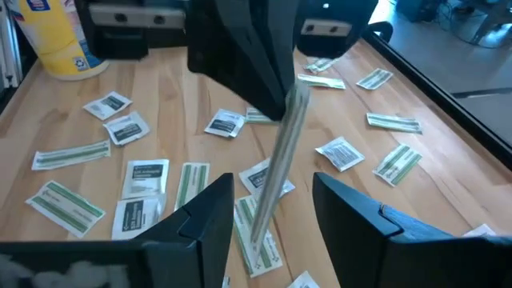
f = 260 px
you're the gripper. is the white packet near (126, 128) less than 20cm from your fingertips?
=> no
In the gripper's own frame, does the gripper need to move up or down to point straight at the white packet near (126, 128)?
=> For pointing at the white packet near (126, 128), the required vertical shift in the gripper's own frame is down.
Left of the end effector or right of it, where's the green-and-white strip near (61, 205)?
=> To center on the green-and-white strip near (61, 205), the arm must translate left.
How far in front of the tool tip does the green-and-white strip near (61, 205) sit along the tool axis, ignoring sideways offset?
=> Projected onto the approach axis, the distance from the fingertips to the green-and-white strip near (61, 205) comes to 15.6cm.
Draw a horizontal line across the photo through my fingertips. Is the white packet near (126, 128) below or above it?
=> In the photo, the white packet near (126, 128) is above the fingertips.
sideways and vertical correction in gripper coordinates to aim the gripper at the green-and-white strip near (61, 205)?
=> Aligning the claw with the green-and-white strip near (61, 205) in the tool frame takes 23.4cm left and 11.7cm down.
